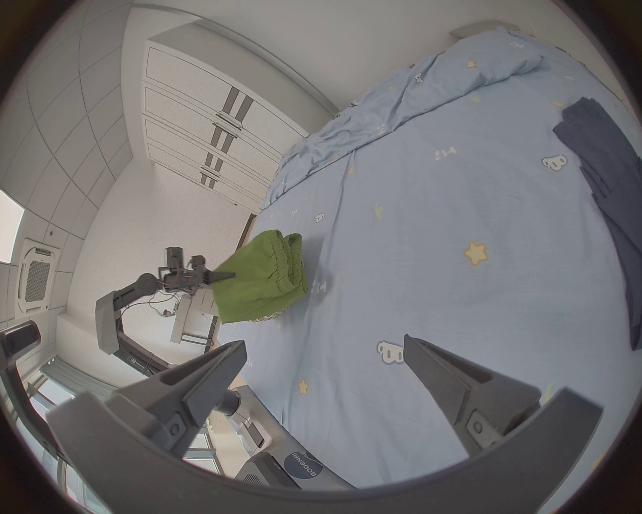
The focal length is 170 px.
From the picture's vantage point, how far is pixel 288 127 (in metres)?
1.077

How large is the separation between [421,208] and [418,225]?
3.9 centimetres

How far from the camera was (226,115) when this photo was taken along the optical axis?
99.5cm

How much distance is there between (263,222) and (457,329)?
1.096 metres

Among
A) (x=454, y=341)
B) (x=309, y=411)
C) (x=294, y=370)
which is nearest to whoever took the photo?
(x=454, y=341)

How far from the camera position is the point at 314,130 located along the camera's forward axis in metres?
1.140

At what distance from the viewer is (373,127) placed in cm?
49.4

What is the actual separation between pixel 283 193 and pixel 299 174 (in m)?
0.210

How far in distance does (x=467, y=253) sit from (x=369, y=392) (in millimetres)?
271

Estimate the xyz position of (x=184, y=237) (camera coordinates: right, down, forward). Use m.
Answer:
(-2.224, -0.328, 2.382)

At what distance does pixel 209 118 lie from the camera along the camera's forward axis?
39.79 inches

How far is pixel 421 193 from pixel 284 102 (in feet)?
4.214

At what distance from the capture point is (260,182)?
5.716 feet

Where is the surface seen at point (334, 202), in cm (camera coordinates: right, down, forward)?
(4.5, -17.5, 53.9)

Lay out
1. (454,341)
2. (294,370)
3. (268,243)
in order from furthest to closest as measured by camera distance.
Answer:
(268,243) > (294,370) > (454,341)

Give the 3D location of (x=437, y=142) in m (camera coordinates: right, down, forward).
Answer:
(0.279, -0.273, 0.314)

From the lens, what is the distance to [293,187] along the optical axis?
920 millimetres

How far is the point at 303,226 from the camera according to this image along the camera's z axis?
63.5 centimetres

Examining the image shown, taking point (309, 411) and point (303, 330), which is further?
point (303, 330)

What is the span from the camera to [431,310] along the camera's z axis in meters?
0.226

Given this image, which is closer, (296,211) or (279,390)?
(279,390)

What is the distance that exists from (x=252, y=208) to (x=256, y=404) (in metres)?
2.323
